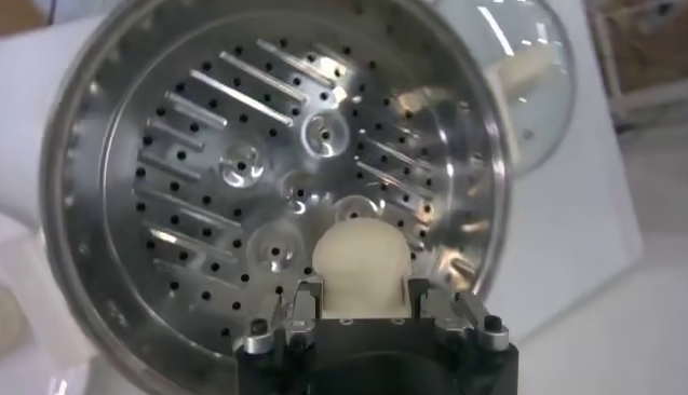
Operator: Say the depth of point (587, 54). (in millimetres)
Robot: 561 mm
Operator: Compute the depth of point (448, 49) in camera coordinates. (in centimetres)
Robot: 25.8 cm
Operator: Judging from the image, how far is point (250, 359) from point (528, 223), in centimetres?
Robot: 51.1 cm
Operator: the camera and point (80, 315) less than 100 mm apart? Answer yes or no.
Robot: No
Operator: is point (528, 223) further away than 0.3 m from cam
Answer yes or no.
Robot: Yes
